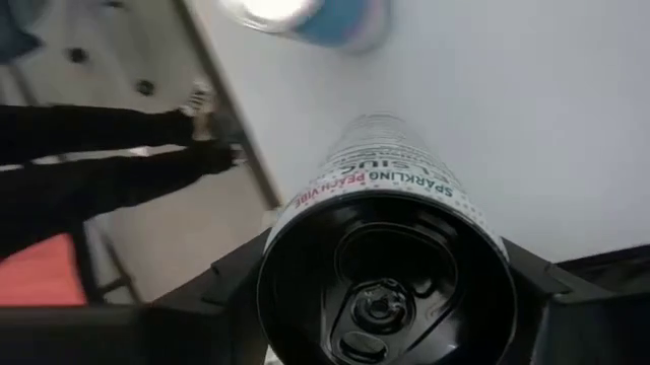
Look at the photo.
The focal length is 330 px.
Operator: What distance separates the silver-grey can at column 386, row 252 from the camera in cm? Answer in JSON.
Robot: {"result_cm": 7.8}
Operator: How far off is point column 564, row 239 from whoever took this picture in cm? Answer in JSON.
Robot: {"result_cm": 22.8}
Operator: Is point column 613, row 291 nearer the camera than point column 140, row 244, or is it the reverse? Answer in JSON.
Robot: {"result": "point column 613, row 291"}
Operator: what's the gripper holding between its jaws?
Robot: a sparkling peach vibe drink can
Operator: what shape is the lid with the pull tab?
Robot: round
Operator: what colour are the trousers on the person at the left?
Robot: black
